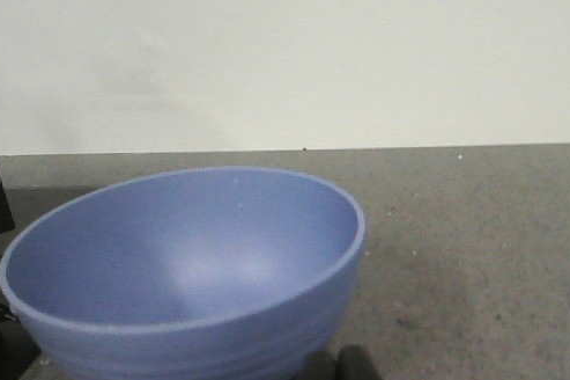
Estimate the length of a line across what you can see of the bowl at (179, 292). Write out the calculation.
Real size: about 12.1 cm
Edges: (15, 313), (356, 271)
Apparent size = sqrt((356 - 15)^2 + (313 - 271)^2) = 344 px
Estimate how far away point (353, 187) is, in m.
0.452
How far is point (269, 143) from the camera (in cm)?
55.9
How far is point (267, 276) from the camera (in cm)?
30.8
